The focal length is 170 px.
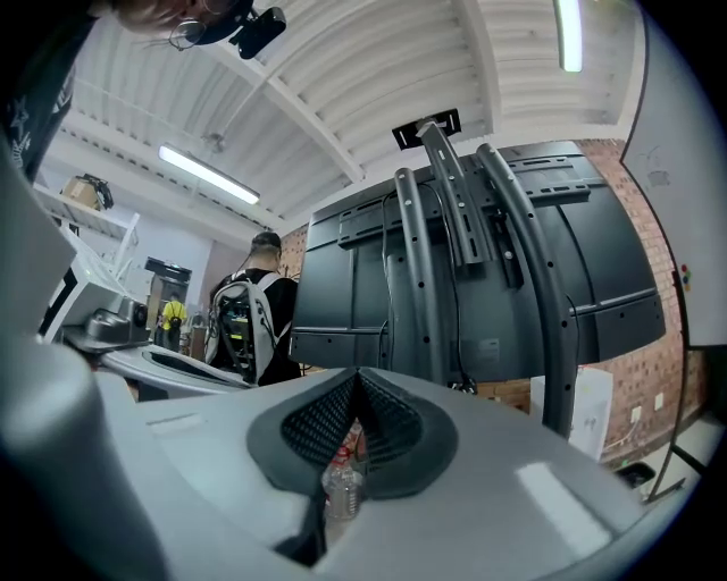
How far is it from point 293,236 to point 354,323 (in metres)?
1.906

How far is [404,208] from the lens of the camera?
0.341 m

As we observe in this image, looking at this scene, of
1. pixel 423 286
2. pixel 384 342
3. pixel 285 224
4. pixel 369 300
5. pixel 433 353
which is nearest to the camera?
pixel 433 353

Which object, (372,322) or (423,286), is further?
(372,322)

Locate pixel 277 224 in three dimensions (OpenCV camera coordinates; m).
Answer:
(-1.284, -0.969, 2.383)

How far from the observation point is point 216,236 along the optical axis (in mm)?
2083

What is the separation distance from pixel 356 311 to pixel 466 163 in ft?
1.826

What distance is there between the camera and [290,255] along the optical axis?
189.2 cm

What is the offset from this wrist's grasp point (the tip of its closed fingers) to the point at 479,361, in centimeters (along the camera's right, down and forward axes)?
(22.0, 8.1, 15.6)

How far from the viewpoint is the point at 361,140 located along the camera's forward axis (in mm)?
1350

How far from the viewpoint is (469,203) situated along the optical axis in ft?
1.016

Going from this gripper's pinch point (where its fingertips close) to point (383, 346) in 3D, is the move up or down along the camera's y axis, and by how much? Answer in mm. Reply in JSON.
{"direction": "down", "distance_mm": 84}

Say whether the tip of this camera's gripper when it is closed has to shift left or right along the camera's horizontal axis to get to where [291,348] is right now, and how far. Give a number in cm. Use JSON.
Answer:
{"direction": "left", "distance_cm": 22.5}

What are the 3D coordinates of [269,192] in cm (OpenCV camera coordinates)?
(-117.7, -121.8, 187.9)

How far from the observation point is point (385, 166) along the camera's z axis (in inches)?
63.02

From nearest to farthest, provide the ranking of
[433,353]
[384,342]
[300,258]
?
[433,353], [384,342], [300,258]

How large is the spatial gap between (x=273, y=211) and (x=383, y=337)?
2.565 m

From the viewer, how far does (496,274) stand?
0.292 metres

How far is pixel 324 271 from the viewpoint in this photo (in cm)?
58.5

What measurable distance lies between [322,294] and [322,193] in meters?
1.892

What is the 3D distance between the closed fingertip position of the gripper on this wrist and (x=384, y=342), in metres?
0.298

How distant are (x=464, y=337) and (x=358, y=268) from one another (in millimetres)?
336

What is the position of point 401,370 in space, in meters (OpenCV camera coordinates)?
(0.082, 0.172, 0.332)

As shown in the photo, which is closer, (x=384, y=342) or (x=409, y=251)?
(x=409, y=251)

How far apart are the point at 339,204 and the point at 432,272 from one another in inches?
22.23

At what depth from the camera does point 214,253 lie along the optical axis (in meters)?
2.952

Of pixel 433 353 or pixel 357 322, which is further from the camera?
pixel 357 322
